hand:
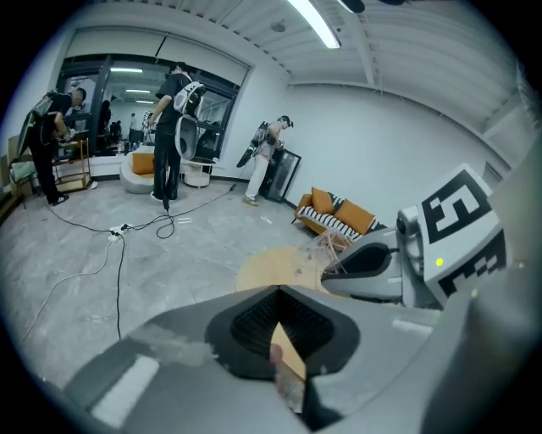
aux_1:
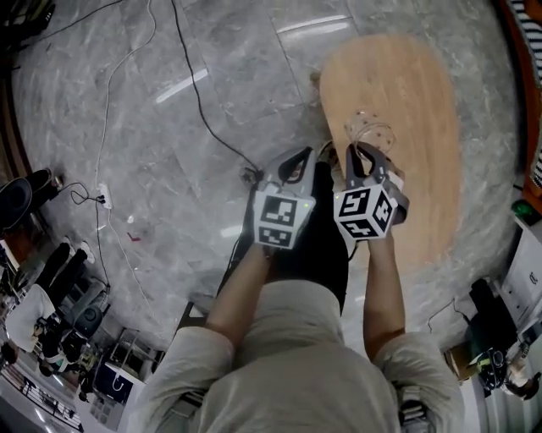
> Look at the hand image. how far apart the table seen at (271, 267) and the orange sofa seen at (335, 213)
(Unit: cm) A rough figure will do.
around 165 centimeters
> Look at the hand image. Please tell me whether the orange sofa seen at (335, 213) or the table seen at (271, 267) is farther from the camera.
the orange sofa
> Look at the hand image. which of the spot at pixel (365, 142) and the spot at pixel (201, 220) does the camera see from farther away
the spot at pixel (365, 142)
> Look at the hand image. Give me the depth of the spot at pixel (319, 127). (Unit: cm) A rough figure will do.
around 193 centimeters
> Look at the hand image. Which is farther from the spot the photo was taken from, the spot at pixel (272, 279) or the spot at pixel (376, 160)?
the spot at pixel (376, 160)
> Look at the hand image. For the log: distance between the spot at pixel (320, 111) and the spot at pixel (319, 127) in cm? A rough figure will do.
around 34 centimeters
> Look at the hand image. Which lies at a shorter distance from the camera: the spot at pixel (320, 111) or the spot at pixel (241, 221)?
the spot at pixel (241, 221)
